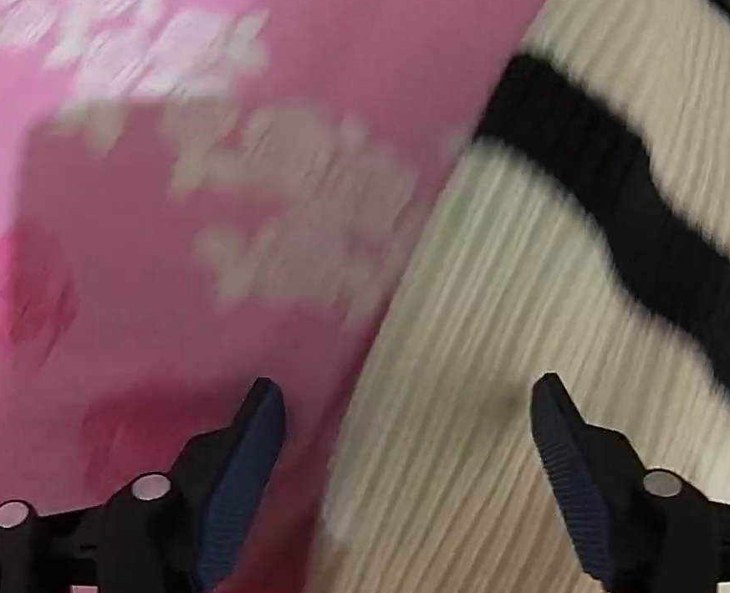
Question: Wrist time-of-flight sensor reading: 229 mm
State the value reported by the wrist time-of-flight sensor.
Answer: 229 mm

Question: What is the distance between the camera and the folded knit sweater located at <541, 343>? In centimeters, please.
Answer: 13.9 centimeters.

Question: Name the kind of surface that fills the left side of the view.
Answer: Pink floral fabric

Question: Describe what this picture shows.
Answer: A two-fingered gripper is over a cream ribbed knit item with a black stripe, which lies beside pink fabric with a floral pattern.

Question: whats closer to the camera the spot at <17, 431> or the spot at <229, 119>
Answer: The spot at <17, 431>.

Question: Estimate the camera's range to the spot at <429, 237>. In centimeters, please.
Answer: 13.8 centimeters.

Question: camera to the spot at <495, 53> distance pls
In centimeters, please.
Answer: 15.5 centimeters.

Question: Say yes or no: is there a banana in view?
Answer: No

